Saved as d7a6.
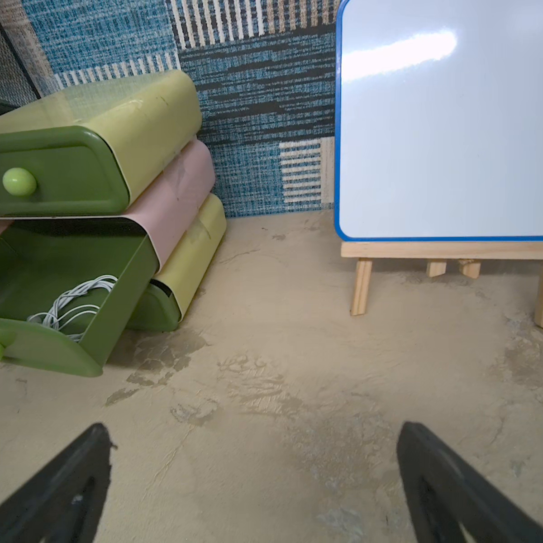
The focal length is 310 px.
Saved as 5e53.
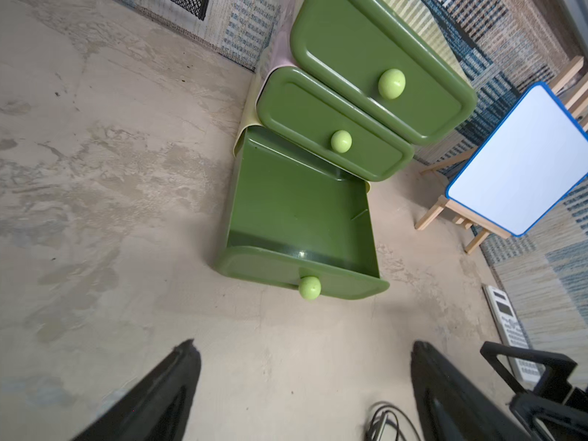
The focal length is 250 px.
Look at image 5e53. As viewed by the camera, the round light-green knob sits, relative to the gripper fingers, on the right.
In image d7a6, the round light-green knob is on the left.
